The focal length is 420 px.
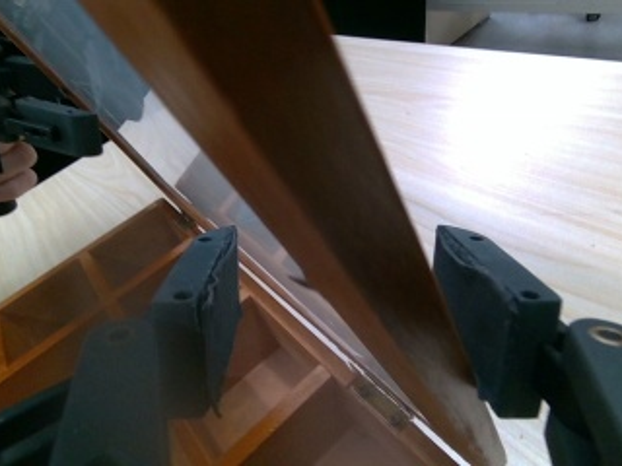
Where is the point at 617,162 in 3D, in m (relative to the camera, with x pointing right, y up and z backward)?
(0.203, 0.047, -0.284)

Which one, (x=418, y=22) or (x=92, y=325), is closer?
(x=92, y=325)

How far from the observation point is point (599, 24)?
1.793 m

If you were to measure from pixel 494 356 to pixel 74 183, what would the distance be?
0.518 metres

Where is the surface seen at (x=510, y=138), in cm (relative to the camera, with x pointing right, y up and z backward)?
(15.4, 7.3, -33.0)

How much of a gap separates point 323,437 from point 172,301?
146 millimetres

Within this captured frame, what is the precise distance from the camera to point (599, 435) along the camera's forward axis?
54mm

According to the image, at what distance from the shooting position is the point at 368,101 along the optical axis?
433 millimetres

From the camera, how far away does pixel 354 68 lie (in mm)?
497

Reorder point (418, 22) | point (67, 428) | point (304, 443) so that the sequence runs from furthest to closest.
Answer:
point (418, 22)
point (304, 443)
point (67, 428)

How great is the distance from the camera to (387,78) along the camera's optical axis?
0.459m

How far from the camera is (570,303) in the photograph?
0.725 feet

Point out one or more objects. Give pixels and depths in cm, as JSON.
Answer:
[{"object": "rail", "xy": [276, 125], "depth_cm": 4.2}]

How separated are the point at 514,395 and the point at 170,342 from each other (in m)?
0.062

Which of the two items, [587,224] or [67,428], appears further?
[587,224]

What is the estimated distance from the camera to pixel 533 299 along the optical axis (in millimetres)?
73

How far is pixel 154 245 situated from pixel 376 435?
189 millimetres

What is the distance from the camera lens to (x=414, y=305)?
0.066 m
